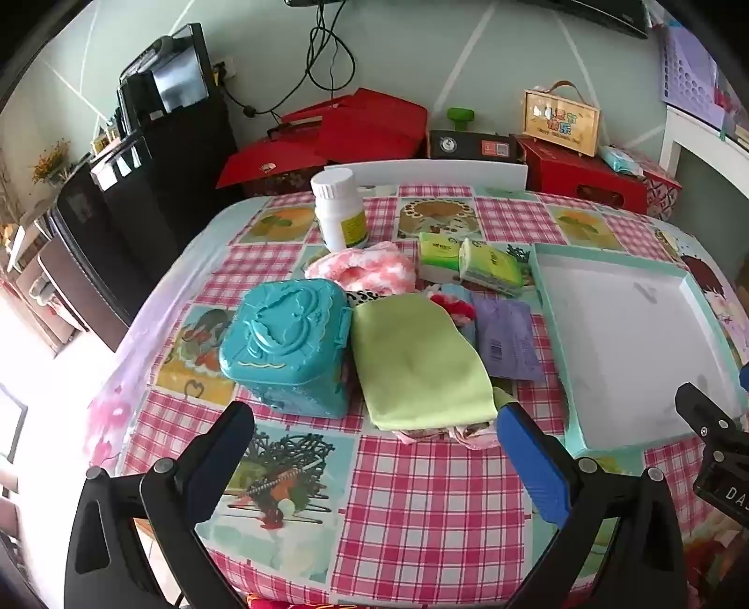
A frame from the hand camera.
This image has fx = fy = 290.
From the viewpoint of this photo, the teal plastic box seen at (287, 335) is 16.2 centimeters away.
Edge to edge, the green cloth seen at (422, 377) spans 7.7 centimeters.
Between the shallow teal-rimmed white tray seen at (614, 294) and the white bottle seen at (339, 206), the distance is 33.9 centimeters.
The camera sees the shallow teal-rimmed white tray seen at (614, 294) at a depth of 24.8 centimeters.
